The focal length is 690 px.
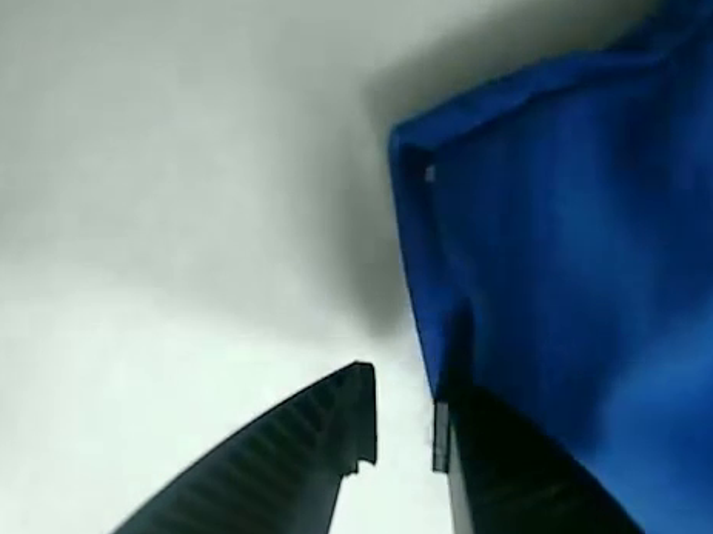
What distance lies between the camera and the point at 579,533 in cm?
8.5

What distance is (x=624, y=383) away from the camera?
112mm

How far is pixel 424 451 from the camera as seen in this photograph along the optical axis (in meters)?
0.138

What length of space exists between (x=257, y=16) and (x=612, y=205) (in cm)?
6.2

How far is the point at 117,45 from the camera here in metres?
0.112

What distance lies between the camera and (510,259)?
0.112m

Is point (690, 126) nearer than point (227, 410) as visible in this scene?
Yes

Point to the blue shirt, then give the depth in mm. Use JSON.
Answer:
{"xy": [646, 303], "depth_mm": 109}

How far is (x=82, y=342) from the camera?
13.6cm

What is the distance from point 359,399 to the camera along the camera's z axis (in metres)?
0.122

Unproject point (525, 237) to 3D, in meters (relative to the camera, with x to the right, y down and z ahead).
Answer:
(0.027, -0.005, 0.110)

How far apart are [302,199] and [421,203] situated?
0.067 feet

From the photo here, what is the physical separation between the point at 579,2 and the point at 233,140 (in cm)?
5.8

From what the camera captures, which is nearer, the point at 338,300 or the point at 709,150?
the point at 709,150

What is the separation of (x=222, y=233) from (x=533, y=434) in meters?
0.063

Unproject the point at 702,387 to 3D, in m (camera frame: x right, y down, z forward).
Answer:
(0.059, 0.021, 0.114)

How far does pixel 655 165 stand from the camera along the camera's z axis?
104mm
